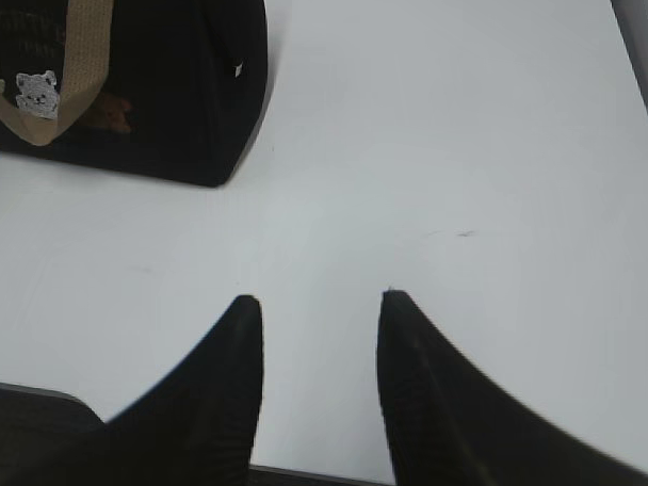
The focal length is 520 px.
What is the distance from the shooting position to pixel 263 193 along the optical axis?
40.0cm

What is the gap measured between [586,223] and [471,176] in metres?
0.092

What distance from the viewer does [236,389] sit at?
0.087m

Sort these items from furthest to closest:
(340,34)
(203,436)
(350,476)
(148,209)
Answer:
(340,34) > (148,209) > (350,476) > (203,436)

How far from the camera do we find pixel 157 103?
0.339 metres

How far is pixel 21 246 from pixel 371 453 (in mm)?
271

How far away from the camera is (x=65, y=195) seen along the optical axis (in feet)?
1.285

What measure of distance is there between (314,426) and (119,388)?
0.118 metres

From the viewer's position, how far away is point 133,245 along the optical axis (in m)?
0.371

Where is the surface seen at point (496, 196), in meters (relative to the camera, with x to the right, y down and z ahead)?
(0.135, -0.036, 0.408)

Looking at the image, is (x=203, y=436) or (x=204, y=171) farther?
(x=204, y=171)

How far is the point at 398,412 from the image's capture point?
0.102 m

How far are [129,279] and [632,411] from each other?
1.086 feet

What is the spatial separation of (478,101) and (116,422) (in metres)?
0.453

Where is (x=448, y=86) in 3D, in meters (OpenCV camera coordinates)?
(0.114, -0.143, 0.475)

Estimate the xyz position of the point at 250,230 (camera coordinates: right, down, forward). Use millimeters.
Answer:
(-53, -9, 382)

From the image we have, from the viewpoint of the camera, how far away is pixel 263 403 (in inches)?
12.46

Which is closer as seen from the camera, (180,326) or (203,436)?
(203,436)

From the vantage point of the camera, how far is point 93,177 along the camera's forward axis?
1.318 feet

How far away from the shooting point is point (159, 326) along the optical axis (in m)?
0.340

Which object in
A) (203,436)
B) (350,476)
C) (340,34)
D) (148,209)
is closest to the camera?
(203,436)

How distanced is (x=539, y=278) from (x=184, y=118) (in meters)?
0.270

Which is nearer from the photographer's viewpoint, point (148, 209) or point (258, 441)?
point (258, 441)
